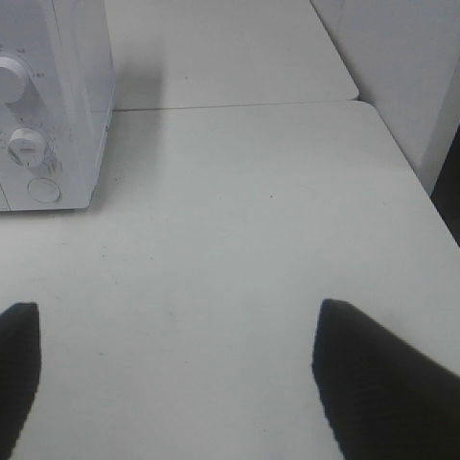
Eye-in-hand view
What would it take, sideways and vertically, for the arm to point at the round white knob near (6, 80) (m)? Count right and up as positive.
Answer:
(-0.145, 0.028)
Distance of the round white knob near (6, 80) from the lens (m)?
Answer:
0.430
